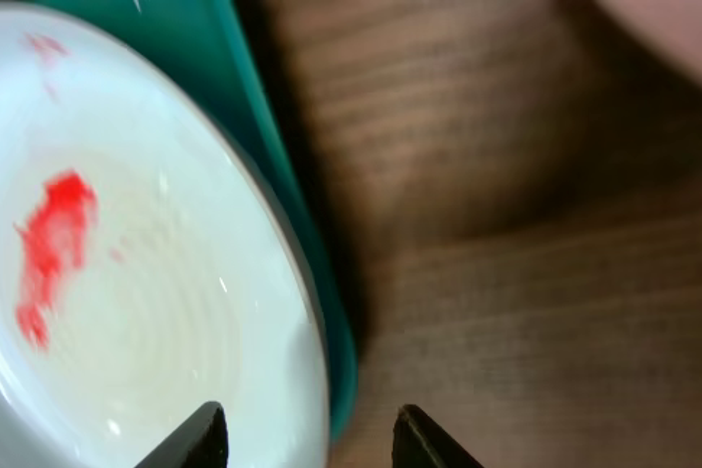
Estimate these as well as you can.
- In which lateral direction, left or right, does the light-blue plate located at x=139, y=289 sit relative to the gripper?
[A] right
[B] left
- [B] left
